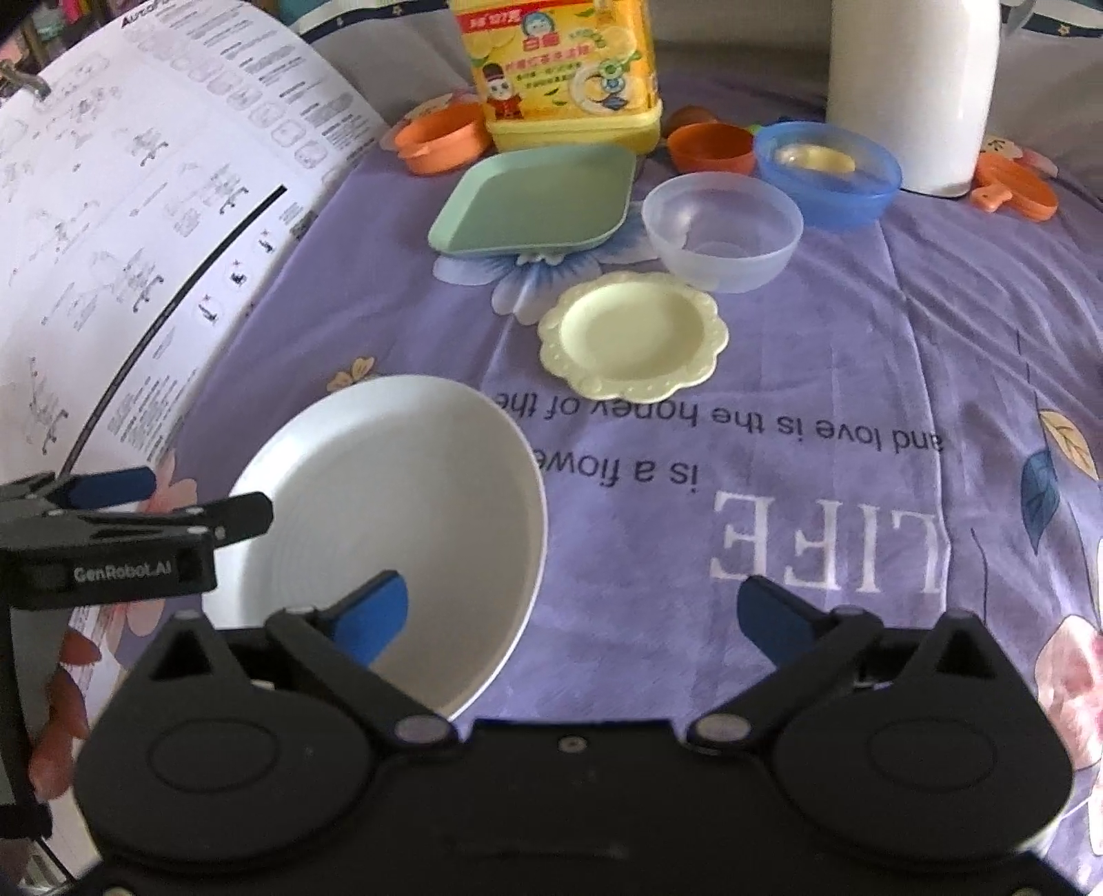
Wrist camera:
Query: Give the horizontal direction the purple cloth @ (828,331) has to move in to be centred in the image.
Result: left
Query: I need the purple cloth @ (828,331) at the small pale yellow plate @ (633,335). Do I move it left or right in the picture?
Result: left
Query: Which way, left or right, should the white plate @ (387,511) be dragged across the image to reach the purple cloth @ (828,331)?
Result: right
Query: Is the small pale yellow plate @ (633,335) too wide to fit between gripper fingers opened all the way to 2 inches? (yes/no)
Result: Yes
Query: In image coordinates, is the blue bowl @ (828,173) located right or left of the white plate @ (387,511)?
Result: right
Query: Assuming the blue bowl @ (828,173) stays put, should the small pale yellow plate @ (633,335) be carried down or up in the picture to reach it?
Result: up
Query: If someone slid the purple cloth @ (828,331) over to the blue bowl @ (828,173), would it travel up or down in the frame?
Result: up
